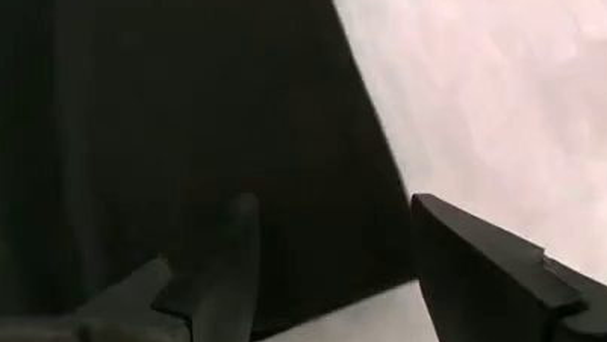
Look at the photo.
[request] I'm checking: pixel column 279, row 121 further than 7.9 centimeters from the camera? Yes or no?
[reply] Yes.
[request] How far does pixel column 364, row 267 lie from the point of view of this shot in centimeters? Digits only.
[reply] 13
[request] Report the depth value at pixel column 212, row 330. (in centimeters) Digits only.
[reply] 7
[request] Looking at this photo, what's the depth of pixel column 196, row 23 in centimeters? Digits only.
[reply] 14
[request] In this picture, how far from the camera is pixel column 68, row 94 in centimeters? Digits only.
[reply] 14
